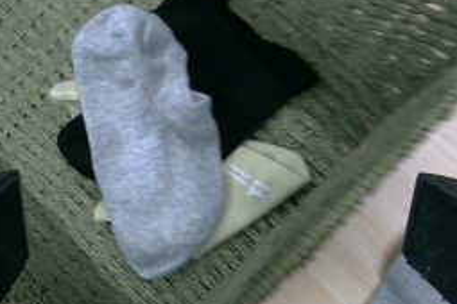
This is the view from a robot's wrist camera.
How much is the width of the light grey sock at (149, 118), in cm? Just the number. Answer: 7.0
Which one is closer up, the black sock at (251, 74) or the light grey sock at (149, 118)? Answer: light grey sock
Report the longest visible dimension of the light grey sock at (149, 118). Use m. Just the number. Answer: 0.146
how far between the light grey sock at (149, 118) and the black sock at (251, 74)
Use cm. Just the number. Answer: 7.7
